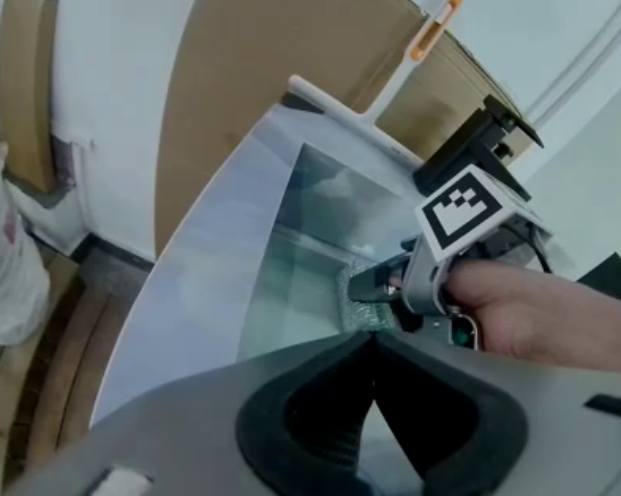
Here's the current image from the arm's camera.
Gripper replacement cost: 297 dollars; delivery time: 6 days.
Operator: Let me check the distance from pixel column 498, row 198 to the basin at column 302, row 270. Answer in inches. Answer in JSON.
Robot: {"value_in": 9.4}
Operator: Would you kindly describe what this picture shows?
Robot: A gripper's black jaws are in the foreground, while a hand works a second gripper with a square marker over a recessed basin, with cardboard and a white and orange squeegee-like tool behind.
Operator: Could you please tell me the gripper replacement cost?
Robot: The gripper replacement cost is 297 dollars.
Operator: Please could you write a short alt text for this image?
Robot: A wide-angle view from a gripper, with a hand holding another gripper that has a black-and-white square marker on it.
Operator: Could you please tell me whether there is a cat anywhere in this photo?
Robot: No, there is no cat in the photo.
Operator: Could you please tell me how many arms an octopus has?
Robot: Eight arms
